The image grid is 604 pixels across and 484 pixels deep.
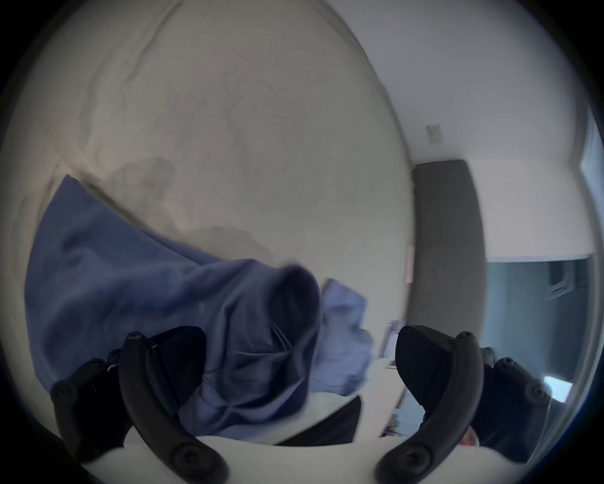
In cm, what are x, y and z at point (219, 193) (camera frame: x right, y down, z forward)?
(-6.4, -3.8, 12.5)

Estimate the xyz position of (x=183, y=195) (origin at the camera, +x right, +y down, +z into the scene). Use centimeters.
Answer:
(-8.2, -3.3, 10.3)

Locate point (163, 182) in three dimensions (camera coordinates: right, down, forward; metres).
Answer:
(-0.092, -0.040, 0.091)

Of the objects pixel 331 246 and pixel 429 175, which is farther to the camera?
pixel 429 175

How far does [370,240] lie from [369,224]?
0.117 feet

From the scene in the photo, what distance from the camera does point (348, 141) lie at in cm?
29.7

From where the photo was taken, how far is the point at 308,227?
212 millimetres

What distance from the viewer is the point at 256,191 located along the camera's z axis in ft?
0.50

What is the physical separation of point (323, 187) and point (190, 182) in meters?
0.17

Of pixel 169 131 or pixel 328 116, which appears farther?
pixel 328 116

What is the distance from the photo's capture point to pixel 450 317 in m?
0.70

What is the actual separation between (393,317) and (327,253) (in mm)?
700

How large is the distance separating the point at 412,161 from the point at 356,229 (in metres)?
1.42

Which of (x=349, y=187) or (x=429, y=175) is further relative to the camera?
(x=429, y=175)

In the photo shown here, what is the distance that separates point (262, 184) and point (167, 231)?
0.09 metres

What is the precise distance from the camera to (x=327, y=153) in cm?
24.0

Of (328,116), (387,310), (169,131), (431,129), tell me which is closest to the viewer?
(169,131)

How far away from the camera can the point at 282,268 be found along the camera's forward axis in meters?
0.17

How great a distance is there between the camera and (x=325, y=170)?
0.776ft

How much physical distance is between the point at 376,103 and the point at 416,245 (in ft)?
2.81

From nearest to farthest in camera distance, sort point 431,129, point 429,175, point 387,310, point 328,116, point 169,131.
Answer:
point 169,131 → point 328,116 → point 387,310 → point 431,129 → point 429,175

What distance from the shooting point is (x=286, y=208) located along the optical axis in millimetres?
182

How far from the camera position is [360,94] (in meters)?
0.38
